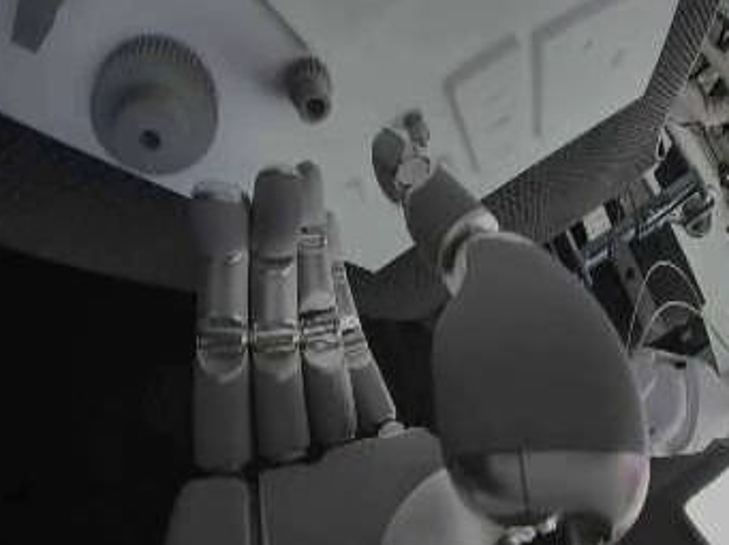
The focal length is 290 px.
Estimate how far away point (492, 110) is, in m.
0.19
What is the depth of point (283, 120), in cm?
14.3
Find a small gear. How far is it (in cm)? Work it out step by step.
Pixel: (306, 82)
Endpoints: (290, 100), (330, 78)
Apparent size = sqrt((330 - 290)^2 + (100 - 78)^2) = 46 px
Actual size: about 2.0 cm
Depth = focal length * actual size / apparent size = 290 * 2.0 / 46 = 12.6 cm
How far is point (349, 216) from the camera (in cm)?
24.7
